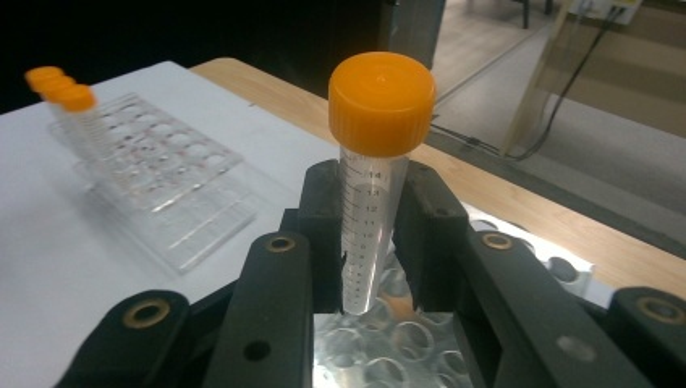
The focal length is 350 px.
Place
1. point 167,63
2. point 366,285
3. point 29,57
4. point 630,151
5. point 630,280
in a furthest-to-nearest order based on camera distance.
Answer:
point 630,151, point 29,57, point 167,63, point 630,280, point 366,285

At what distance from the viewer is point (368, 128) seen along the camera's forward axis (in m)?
0.059

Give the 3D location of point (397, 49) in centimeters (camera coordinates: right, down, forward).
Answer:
(25.1, -66.7, 161.8)

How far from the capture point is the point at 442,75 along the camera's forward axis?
216.3cm

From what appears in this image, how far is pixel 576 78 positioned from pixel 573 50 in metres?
0.094

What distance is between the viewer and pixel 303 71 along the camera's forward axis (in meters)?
1.486

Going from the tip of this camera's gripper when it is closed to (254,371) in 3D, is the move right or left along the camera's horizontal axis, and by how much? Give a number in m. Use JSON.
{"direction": "left", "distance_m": 0.020}

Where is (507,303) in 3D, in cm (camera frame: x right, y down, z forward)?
(2.6, 1.7, 5.5)

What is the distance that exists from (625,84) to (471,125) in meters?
0.687

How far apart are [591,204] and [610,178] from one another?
241 mm

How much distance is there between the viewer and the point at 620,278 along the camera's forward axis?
0.314 metres

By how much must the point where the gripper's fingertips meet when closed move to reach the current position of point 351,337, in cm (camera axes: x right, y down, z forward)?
(-0.4, 6.4, 6.0)

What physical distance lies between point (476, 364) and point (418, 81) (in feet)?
0.180

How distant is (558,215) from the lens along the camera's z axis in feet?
1.214

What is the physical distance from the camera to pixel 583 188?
1.430 m

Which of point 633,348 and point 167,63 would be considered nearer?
point 633,348

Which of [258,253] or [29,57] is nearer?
[258,253]

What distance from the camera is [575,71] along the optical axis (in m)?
1.181

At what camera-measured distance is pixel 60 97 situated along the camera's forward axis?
9.43 inches

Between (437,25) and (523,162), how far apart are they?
849mm

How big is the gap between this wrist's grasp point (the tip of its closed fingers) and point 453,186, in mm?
304

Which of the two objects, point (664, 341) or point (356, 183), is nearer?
point (664, 341)

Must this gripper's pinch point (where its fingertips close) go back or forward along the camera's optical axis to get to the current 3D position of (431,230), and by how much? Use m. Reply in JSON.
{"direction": "back", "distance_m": 0.038}

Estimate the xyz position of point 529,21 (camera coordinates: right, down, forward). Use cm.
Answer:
(164.7, -151.6, 307.2)

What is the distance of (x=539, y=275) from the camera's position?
2.46 inches

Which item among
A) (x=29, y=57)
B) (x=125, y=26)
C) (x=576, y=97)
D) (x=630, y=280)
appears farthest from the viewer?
(x=576, y=97)

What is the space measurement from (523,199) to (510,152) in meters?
1.333
